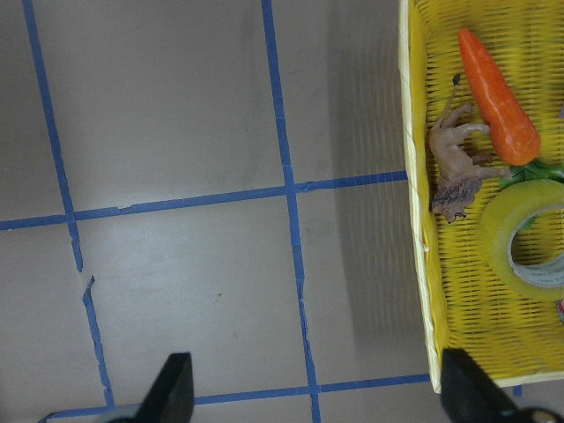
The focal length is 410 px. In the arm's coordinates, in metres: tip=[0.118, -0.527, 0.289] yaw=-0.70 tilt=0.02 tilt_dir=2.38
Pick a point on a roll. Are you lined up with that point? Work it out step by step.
Roll: pixel (523, 200)
Where the gripper would land: (301, 234)
Error right in the image ≈ 0.206 m
Error up in the image ≈ 0.038 m
Image right, in the arm's axes = (cos(yaw), sin(yaw)) = (cos(-0.70), sin(-0.70)) = (0.765, -0.644)
Image up, in the arm's axes = (-sin(yaw), cos(yaw)) = (0.644, 0.765)
Move = error right · image right + error up · image up = 0.206 · (0.765, -0.644) + 0.038 · (0.644, 0.765) = (0.182, -0.104) m
Target = tip + move = (0.118, -0.527) + (0.182, -0.104) = (0.300, -0.631) m
Distance to move = √(0.182² + (-0.104)²) = 0.210 m
Lined up (within 0.02 m)? 0.210 ≥ 0.02, so no
